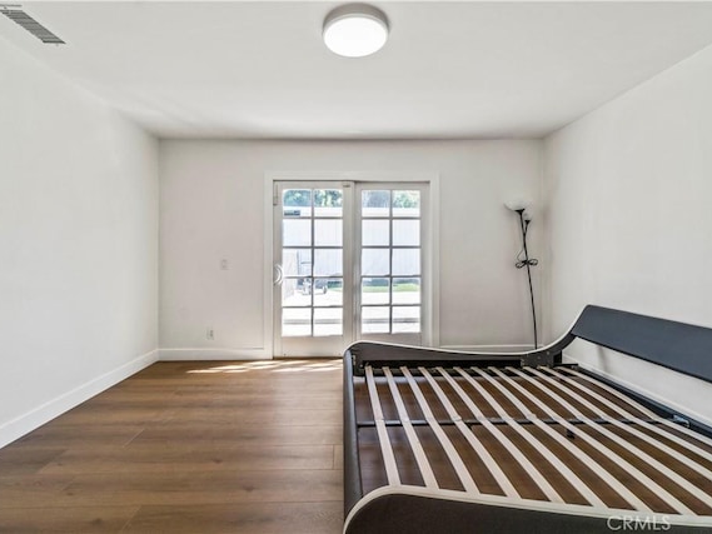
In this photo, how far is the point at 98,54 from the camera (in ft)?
6.80

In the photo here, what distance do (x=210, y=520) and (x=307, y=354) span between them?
2.27 m

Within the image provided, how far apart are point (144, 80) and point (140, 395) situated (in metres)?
2.27

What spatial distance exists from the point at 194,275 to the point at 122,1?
242 centimetres

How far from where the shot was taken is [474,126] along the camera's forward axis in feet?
10.5

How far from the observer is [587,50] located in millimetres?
1986

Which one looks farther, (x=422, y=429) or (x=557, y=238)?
(x=557, y=238)

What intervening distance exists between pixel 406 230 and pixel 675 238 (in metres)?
2.14

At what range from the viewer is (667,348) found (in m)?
2.02

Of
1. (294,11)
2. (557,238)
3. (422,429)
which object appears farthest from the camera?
(557,238)

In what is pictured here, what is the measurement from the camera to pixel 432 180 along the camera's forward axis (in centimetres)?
361

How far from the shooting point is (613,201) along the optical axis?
8.64ft

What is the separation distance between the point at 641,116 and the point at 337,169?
2.50 metres

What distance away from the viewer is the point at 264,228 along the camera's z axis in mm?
3594

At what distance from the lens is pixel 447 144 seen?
3605 millimetres

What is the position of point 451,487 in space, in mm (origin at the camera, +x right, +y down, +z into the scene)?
(415, 956, 1503)

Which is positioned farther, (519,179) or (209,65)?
(519,179)

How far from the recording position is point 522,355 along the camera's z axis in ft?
9.25

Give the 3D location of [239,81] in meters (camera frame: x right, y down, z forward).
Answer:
(-0.78, -1.25, 2.37)

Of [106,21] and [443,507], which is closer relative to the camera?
[443,507]

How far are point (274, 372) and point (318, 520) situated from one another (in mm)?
1929

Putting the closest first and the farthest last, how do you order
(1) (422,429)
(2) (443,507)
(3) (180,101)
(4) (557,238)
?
(2) (443,507) → (1) (422,429) → (3) (180,101) → (4) (557,238)

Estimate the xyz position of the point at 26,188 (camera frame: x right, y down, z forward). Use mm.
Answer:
(-1948, -468, 2104)
